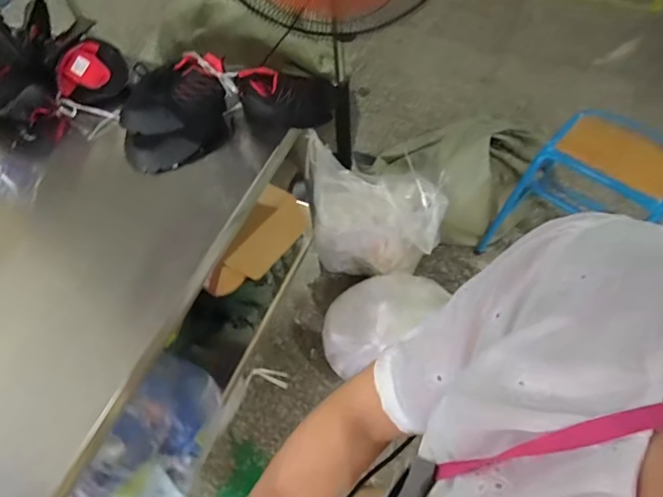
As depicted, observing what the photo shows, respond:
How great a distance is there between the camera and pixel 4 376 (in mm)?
1289

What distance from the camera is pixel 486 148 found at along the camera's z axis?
1.382 metres

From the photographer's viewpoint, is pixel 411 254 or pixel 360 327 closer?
pixel 360 327

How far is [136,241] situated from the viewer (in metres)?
1.389

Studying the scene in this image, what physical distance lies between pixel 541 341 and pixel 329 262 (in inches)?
47.17

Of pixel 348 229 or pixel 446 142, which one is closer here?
pixel 348 229

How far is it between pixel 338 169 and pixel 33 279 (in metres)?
0.913

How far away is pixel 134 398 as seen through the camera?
82.9 centimetres

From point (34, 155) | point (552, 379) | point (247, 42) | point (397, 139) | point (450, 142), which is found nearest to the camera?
point (552, 379)

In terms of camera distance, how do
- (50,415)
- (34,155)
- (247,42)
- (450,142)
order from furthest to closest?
1. (450,142)
2. (247,42)
3. (50,415)
4. (34,155)

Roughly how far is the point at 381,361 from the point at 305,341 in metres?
1.140

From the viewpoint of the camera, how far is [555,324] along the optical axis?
23.1 cm

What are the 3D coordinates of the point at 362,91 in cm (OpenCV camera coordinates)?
(14.1, -71.8, 210.0)

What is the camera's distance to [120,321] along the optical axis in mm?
1468

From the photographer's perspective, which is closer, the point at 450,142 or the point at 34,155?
the point at 34,155

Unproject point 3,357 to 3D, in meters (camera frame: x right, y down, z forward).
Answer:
(-0.920, 0.306, 1.286)

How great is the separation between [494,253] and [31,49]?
146.1 cm

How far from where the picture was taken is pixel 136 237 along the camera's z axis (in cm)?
138.0

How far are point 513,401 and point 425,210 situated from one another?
1.140 m

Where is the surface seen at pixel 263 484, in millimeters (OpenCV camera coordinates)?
(-61, 213, 413)

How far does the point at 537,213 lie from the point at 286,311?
994 mm

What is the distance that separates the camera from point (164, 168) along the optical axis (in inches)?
35.66

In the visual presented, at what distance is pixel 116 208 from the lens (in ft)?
4.277
